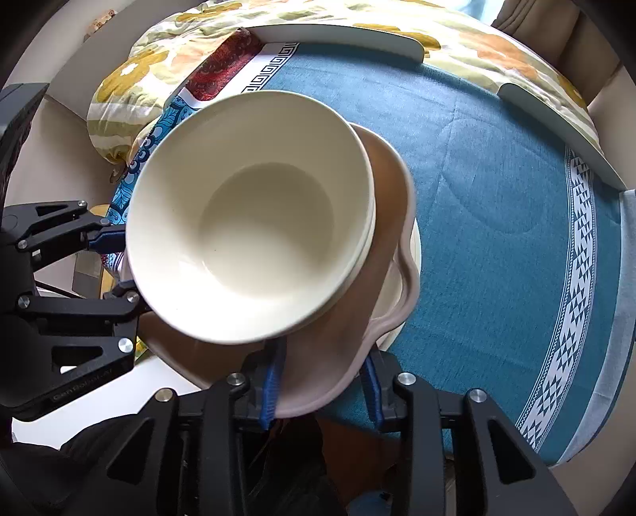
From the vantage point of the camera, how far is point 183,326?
82 millimetres

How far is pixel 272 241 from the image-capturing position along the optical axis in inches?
5.17

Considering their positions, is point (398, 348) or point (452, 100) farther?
point (452, 100)

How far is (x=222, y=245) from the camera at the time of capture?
0.435ft

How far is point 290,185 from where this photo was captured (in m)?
0.131

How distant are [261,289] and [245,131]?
8.6cm

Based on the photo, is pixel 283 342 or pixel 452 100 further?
pixel 452 100

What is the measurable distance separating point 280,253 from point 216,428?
0.094 metres

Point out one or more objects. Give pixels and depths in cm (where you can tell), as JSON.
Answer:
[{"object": "cream plate", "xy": [387, 297], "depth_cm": 9.4}, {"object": "pink scalloped plate", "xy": [350, 341], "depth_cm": 9.7}, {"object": "floral quilt", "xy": [397, 24]}, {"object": "blue tablecloth", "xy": [496, 222], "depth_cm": 17.1}, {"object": "cream bowl", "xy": [250, 218], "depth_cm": 13.4}]

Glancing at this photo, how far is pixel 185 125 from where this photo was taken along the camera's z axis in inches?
3.73

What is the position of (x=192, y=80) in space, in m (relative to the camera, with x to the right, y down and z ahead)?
(-0.161, -0.245, 0.209)

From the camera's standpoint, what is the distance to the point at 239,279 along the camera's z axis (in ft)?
0.422

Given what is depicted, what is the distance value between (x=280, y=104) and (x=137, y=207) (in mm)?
85

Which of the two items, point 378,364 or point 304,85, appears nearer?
point 378,364

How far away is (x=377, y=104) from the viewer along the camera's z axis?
7.95 inches

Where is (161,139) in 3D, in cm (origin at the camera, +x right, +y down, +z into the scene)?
(-19.9, -16.7, 22.9)

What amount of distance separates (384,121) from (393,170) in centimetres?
14.7

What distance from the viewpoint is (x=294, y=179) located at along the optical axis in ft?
0.427
